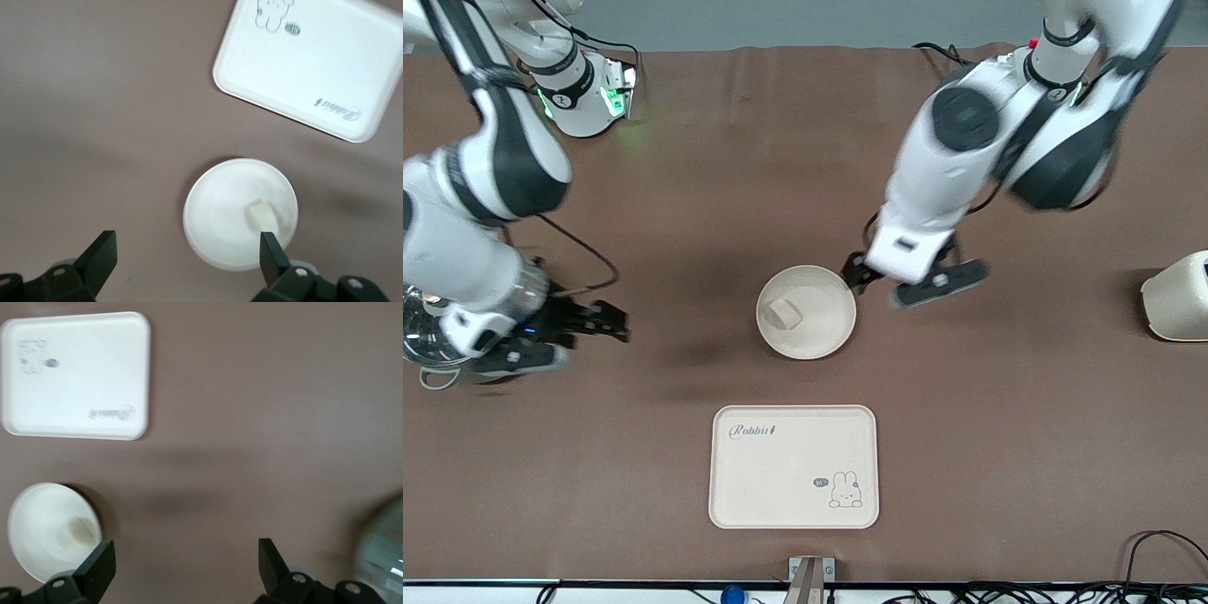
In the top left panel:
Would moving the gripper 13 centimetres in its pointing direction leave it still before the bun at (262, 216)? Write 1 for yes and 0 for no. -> 1
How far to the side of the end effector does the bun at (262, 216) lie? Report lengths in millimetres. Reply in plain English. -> Relative to the jaws, the side-to-side position of the bun at (262, 216) is 107 millimetres right.
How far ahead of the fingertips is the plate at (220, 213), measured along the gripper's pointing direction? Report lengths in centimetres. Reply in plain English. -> The axial distance from the jaws to the plate at (220, 213) is 26.2 centimetres.
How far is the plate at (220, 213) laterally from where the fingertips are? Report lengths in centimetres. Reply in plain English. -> The off-center distance of the plate at (220, 213) from the gripper centerline is 3.9 centimetres right.
